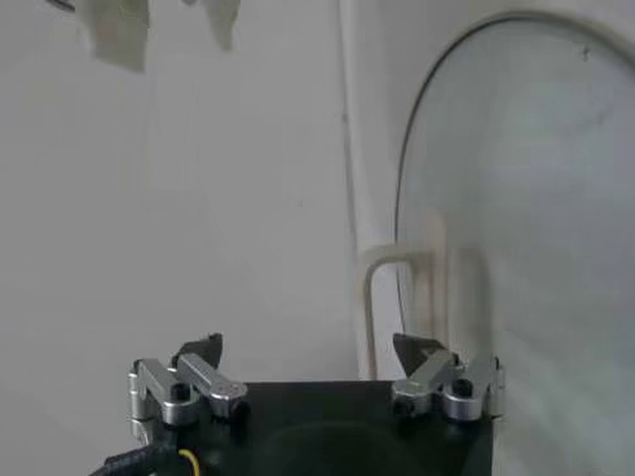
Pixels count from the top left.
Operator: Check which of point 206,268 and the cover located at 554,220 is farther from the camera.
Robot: point 206,268
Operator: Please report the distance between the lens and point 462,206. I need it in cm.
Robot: 27.3
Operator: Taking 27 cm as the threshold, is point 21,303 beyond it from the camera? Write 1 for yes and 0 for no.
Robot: 1
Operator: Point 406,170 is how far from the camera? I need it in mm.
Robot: 366
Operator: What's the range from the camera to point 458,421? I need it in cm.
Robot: 15.3
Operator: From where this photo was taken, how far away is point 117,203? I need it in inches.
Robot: 21.6
